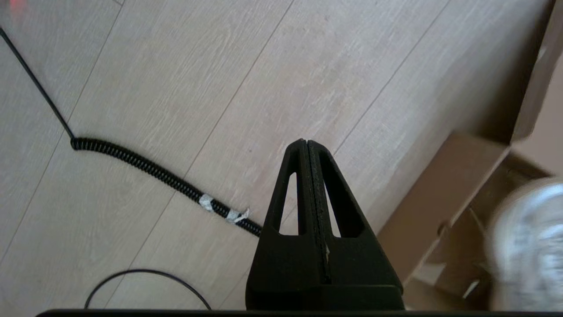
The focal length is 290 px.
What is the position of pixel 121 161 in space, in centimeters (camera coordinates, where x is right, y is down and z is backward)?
(-27.5, -0.2, -50.0)

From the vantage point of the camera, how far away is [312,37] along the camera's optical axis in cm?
45.2

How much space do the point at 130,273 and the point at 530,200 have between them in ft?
2.368

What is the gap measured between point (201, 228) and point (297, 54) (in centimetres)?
36.1

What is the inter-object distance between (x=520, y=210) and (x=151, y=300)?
2.303ft

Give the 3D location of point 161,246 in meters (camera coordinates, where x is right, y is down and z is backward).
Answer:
(-0.231, 0.165, -0.563)

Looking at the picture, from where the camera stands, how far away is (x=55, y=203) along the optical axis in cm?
52.0

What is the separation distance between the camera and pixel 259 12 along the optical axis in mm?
435

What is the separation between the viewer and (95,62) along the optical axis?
44.3cm

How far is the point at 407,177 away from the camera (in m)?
0.548

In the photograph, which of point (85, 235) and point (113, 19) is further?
point (85, 235)

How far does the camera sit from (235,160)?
1.684 ft

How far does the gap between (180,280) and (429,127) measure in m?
0.570

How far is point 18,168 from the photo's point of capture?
493mm

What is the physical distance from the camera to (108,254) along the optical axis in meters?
0.562

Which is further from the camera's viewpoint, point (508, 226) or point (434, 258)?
point (434, 258)
